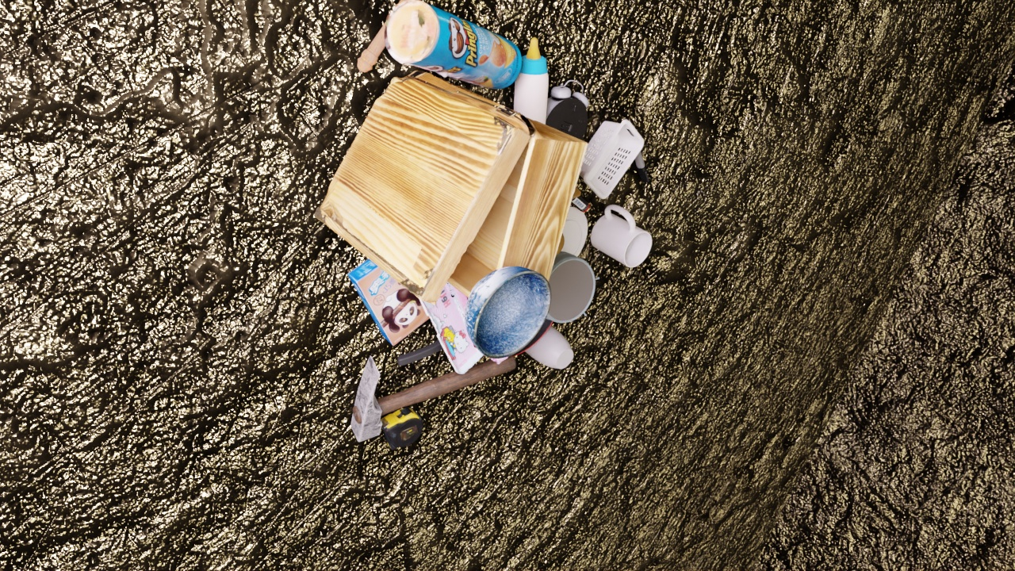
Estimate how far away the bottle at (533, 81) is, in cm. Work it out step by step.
Edge pixels: (534, 37), (529, 118)
Physical span across the line of sight ~ 12.3 cm
Span in pixels = sqrt((534 - 529)**2 + (118 - 37)**2) = 81 px
Focal length ~ 730 px
Depth = focal length * physical span / span in pixels = 730 * 12.3 / 81 = 110.9 cm
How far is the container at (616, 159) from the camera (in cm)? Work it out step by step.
Edge pixels: (632, 123), (586, 185)
Physical span across the line of sight ~ 13.5 cm
Span in pixels = sqrt((632 - 586)**2 + (185 - 123)**2) = 77 px
Depth = focal length * physical span / span in pixels = 730 * 13.5 / 77 = 128.0 cm
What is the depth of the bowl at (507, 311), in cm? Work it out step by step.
Edge pixels: (507, 266), (507, 357)
Physical span across the line of sight ~ 10.6 cm
Span in pixels = 357 - 266 = 91 px
Depth = focal length * physical span / span in pixels = 730 * 10.6 / 91 = 85.0 cm
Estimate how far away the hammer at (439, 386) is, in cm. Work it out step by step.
Edge pixels: (354, 435), (514, 357)
Physical span across the line of sight ~ 29.4 cm
Span in pixels = sqrt((514 - 354)**2 + (435 - 357)**2) = 178 px
Depth = focal length * physical span / span in pixels = 730 * 29.4 / 178 = 120.6 cm
